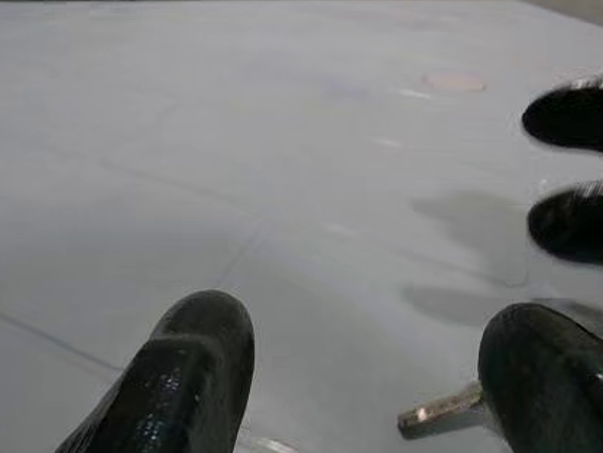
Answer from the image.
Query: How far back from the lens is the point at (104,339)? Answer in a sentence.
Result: The camera depth at the point at (104,339) is 18.3 cm.
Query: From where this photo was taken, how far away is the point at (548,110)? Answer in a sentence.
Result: The point at (548,110) lies at roughly 22.2 cm from the camera.
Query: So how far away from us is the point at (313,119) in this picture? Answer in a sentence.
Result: The depth of the point at (313,119) is 37.8 cm.
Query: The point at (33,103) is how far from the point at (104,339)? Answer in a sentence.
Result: From the point at (104,339) to the point at (33,103) it is 25.0 cm.
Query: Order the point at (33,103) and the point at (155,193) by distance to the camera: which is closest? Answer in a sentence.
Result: Depth-wise, of the point at (33,103) and the point at (155,193), the nearer is the point at (155,193).
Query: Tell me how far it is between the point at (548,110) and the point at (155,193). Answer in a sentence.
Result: The real-world distance between the point at (548,110) and the point at (155,193) is approximately 17.2 cm.
